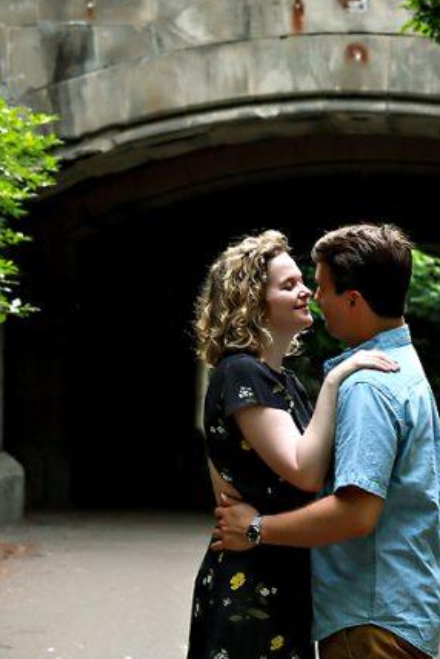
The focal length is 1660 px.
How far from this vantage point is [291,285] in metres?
3.70

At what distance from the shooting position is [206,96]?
13038 millimetres

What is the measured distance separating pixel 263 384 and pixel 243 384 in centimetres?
5

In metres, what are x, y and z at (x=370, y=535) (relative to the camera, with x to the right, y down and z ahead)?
(0.32, 0.44, 3.51)

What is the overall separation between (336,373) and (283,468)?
9.0 inches

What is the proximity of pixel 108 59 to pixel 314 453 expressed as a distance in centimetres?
997

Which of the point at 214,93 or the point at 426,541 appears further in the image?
the point at 214,93

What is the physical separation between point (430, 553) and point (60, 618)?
19.7 feet

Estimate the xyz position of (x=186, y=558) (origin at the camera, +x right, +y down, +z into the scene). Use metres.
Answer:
(-0.24, 1.67, 12.20)

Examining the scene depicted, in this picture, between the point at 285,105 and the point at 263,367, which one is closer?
the point at 263,367

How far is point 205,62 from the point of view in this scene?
514 inches

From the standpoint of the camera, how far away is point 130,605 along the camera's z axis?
9.78 metres

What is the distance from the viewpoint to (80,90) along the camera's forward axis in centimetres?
1308

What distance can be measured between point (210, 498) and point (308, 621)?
48.8 ft

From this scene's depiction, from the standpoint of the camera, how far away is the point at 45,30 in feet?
43.0

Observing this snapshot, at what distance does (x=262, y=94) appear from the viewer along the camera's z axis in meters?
13.0

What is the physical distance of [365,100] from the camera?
13056mm

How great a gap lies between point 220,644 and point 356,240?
92 cm

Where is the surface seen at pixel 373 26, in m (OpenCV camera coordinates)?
(1.20, -2.38, 12.95)

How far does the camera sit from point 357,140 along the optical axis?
17.0 m

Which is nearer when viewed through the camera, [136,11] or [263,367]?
[263,367]
